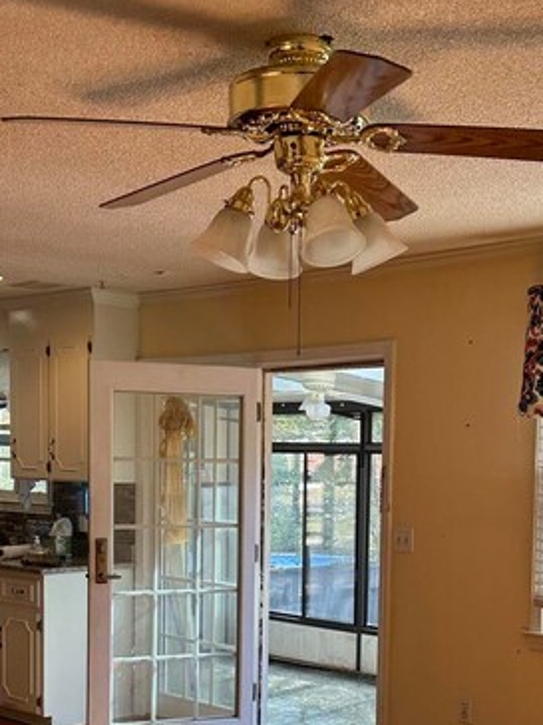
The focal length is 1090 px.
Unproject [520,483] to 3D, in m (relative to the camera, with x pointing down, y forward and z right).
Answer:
(0.52, 4.66, 1.08)

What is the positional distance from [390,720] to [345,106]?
12.1ft

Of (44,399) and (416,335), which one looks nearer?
(416,335)

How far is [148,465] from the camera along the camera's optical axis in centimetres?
561

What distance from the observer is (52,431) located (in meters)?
6.47

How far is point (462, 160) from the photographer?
3484 millimetres

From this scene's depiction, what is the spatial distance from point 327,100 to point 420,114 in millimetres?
1129

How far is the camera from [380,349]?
5.23 m

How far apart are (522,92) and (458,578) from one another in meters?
2.55

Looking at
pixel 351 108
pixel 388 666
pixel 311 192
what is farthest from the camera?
pixel 388 666

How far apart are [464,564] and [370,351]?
1.12 meters

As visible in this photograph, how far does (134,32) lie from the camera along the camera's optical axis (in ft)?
8.32

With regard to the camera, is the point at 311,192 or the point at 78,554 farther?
the point at 78,554

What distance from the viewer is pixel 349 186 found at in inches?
104

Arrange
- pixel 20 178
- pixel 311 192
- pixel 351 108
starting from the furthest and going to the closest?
pixel 20 178, pixel 311 192, pixel 351 108

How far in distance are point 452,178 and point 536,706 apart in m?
2.27

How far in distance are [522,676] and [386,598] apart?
0.81 metres

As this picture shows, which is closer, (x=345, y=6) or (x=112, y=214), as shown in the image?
(x=345, y=6)

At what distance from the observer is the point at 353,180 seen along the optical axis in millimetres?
2639

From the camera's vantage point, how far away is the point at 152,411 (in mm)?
5612

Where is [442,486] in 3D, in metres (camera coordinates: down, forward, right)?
(0.57, 4.95, 0.79)

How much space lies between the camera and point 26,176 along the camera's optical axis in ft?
12.6

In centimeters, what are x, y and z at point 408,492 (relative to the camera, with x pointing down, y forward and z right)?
(61, 508, 65)
